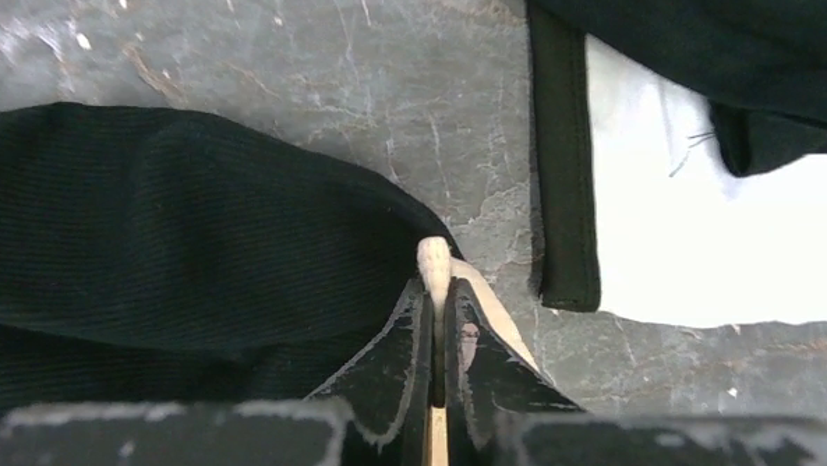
[request] Any idea how wide the black hem is?
[reply] 1.8 cm
[request] Can you estimate how long the black hem is?
[1] 13.9 cm
[2] 9.4 cm
[reply] [2] 9.4 cm
[request] Could you estimate how far the black cloth seen at <108, 253> is from the camera?
[1] 16.0 cm
[2] 35.2 cm
[reply] [1] 16.0 cm
[request] Estimate how far from the lens the black hem is.
[1] 32.2 cm
[2] 19.4 cm
[reply] [2] 19.4 cm
